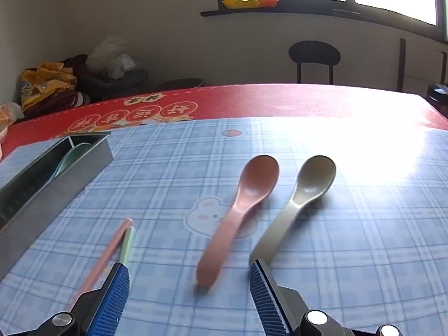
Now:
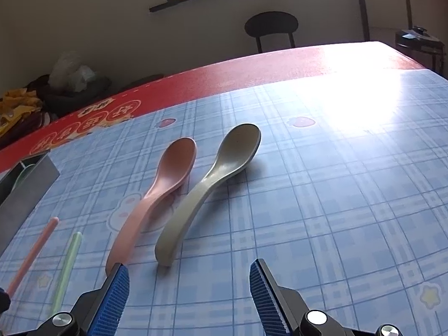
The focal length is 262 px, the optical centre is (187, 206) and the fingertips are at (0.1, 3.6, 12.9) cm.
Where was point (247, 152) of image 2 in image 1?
[325, 182]
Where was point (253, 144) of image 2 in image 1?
[330, 176]
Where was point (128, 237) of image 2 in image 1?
[226, 241]
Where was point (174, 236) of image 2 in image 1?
[272, 247]
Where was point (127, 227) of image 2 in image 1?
[223, 232]
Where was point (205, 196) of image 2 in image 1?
[295, 215]
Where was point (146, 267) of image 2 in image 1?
[238, 272]
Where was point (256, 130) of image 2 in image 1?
[332, 163]
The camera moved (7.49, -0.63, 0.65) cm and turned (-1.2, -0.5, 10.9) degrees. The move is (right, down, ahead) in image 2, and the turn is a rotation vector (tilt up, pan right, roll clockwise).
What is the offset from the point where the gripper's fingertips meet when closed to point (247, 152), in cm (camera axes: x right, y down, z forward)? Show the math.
Same point in image 1: (325, 182)
Lens distortion: too large to triangulate
Depth by eye ≈ 21.3 cm
Right of the camera ≈ 5.1 cm
Down from the camera ≈ -4.5 cm
Offset = (right, down, depth) - fingertips = (5.1, -4.5, 21.3) - (0.1, 3.6, 12.9) = (5.0, -8.1, 8.4) cm
Is that point where the fingertips would close? no
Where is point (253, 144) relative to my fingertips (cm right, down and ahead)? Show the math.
Same point in image 1: (330, 176)
Lens distortion: too large to triangulate
Depth by eye ≈ 21.5 cm
Right of the camera ≈ 5.7 cm
Down from the camera ≈ -5.2 cm
Offset = (right, down, depth) - fingertips = (5.7, -5.2, 21.5) - (0.1, 3.6, 12.9) = (5.6, -8.8, 8.6) cm
Is that point where the fingertips would close? no
